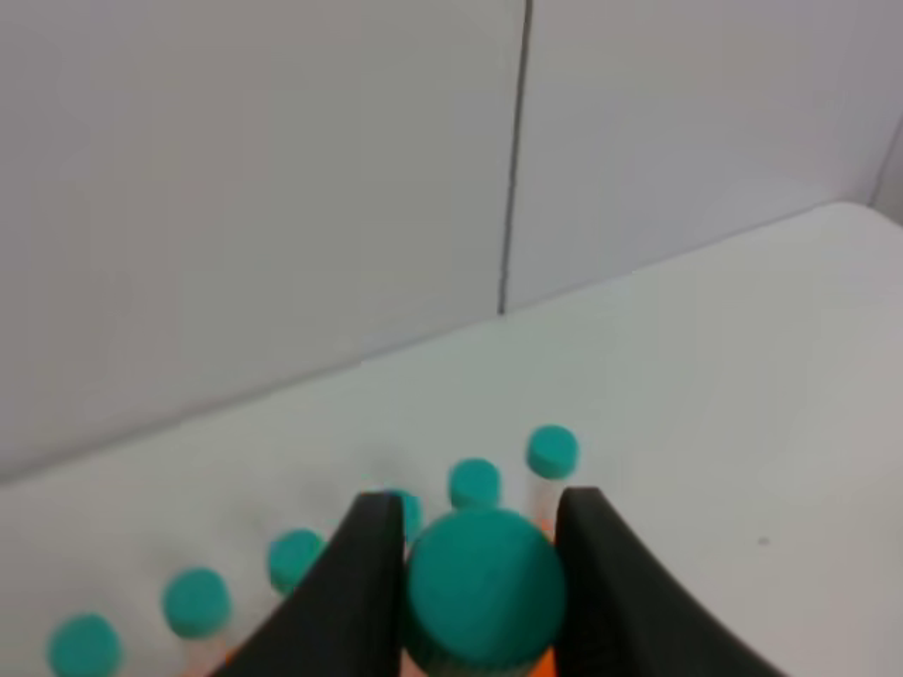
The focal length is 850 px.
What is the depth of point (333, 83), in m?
0.419
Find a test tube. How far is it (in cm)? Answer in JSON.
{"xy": [487, 594], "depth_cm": 10.3}
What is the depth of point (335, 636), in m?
0.083
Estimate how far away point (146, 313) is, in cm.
44.3
